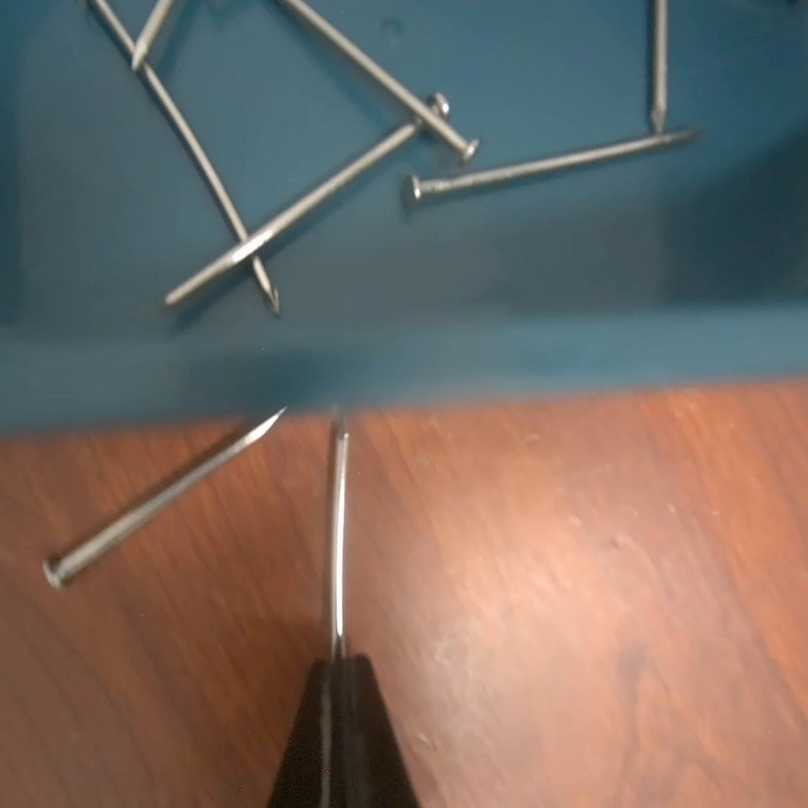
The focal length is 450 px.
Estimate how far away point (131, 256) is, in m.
0.095
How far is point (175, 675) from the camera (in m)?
0.096
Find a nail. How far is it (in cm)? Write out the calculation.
Location: (409, 130)
Endpoints: (167, 305), (421, 122)
Apparent size = sqrt((421 - 167)**2 + (305 - 122)**2) = 313 px
Actual size ~ 6.6 cm
Distance = focal length * actual size / apparent size = 450 * 6.6 / 313 = 9.5 cm
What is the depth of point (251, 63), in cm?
9.9
